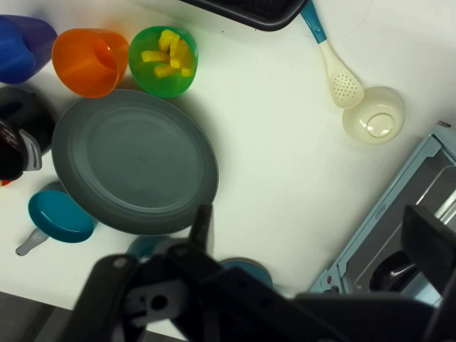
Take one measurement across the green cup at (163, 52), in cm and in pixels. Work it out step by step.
Real size ≈ 8.0 cm
Edges: (163, 26), (163, 97)
Size in pixels = 97 - 26 = 71 px
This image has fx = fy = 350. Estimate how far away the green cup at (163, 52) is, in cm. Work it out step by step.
Distance from the camera = focal length · real size / size in pixels = 350 · 8.0 / 71 = 39.4 cm
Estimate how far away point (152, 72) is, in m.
0.428
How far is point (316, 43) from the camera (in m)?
0.429
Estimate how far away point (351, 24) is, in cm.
41.3
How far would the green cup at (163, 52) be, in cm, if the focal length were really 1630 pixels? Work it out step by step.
Distance from the camera = focal length · real size / size in pixels = 1630 · 8.0 / 71 = 183.7 cm
